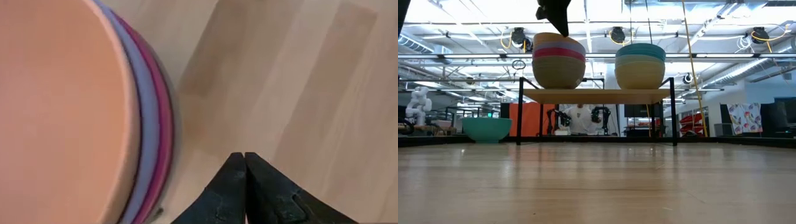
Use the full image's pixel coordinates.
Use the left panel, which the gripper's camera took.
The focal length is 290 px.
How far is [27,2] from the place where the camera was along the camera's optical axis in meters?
0.141

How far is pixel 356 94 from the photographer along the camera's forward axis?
0.337 metres

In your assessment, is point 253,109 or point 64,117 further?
point 253,109

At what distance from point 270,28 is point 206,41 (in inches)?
3.39

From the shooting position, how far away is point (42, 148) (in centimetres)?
15.1

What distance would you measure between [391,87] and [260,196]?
0.338 m

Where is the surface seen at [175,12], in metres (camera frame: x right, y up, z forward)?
(-0.032, 0.136, 0.395)

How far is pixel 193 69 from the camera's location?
382 mm

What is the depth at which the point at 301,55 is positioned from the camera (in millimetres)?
355

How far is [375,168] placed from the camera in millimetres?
324

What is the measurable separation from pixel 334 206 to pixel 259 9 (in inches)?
10.54

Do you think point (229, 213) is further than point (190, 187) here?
No

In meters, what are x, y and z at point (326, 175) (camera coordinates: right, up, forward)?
(0.156, -0.078, 0.334)

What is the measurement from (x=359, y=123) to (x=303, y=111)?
0.069 m

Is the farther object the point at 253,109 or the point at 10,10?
the point at 253,109

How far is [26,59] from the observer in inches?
5.98

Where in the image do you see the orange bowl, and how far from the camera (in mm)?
(26,106), 155 mm

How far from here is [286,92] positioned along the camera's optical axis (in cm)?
35.4
